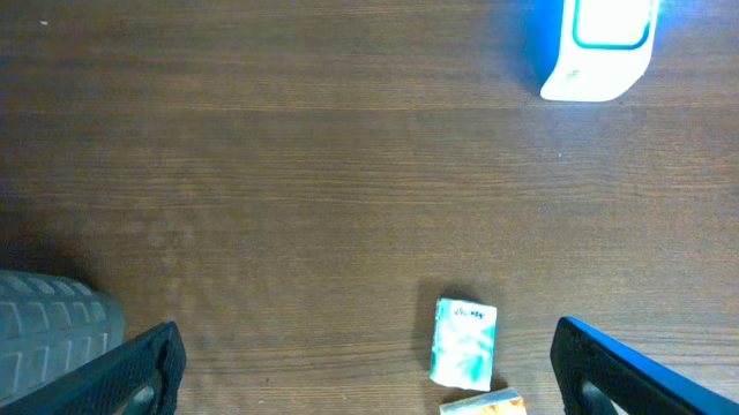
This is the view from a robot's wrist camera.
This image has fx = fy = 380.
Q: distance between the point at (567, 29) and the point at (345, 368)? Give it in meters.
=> The actual distance between the point at (567, 29) and the point at (345, 368) is close to 0.390 m.
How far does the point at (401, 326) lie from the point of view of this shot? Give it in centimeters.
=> The camera sees the point at (401, 326) at a depth of 37.0 cm.
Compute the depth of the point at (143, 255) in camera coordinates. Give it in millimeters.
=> From the lens, the point at (143, 255) is about 378 mm away.
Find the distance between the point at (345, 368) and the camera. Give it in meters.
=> Relative to the camera, the point at (345, 368) sits at a depth of 0.362 m.
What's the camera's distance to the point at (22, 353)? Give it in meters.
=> The point at (22, 353) is at a depth of 0.226 m.
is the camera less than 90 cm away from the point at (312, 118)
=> yes
